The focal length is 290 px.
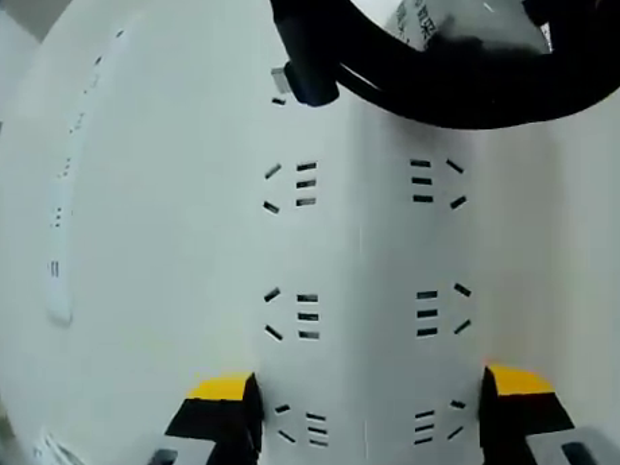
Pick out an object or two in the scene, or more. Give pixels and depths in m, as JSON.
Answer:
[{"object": "desk", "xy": [121, 240], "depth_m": 0.149}, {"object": "white power strip", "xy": [364, 307], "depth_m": 0.086}]

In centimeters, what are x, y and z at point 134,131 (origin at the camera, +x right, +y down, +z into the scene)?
(-12.4, -6.8, 16.0)

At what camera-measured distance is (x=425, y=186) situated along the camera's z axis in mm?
95

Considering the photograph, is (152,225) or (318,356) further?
(152,225)

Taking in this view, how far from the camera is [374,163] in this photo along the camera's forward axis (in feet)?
0.32

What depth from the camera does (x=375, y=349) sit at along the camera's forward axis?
0.08 meters

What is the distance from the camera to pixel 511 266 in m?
0.10

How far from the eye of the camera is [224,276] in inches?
5.12

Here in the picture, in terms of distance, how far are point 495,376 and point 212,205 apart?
142mm

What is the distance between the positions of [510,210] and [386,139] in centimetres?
6.9

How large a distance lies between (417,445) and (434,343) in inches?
1.63

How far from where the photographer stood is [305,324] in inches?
3.57

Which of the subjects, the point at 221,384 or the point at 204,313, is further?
the point at 204,313

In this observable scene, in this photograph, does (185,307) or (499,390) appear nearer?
(499,390)

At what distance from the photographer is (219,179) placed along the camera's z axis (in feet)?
0.45

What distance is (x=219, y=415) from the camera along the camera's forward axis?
72 mm

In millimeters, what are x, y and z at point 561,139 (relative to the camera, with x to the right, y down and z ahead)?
(136, -55, 106)

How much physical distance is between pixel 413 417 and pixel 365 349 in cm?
3.1
